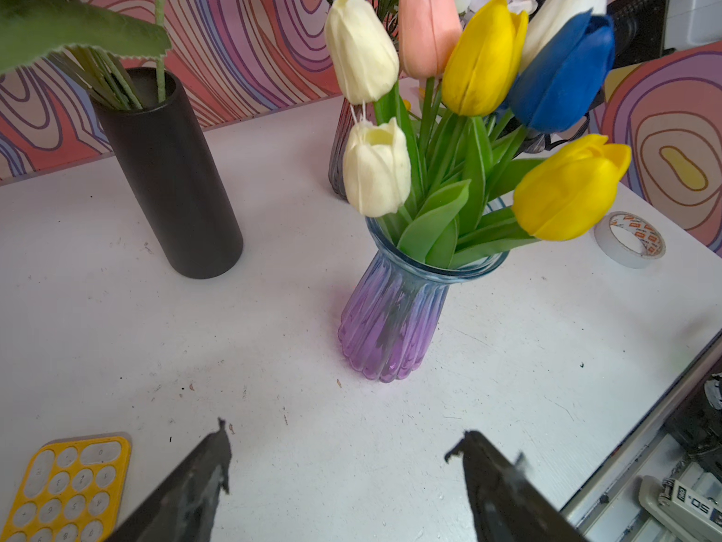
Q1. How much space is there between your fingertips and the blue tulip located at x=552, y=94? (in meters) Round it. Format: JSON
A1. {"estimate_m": 0.16}

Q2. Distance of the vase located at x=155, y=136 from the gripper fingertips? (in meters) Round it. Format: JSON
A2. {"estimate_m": 0.28}

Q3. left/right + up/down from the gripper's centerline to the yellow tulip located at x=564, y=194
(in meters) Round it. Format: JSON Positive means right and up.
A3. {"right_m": 0.09, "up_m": 0.06}

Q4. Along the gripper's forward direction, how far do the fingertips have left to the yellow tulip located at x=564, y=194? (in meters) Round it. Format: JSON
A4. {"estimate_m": 0.07}

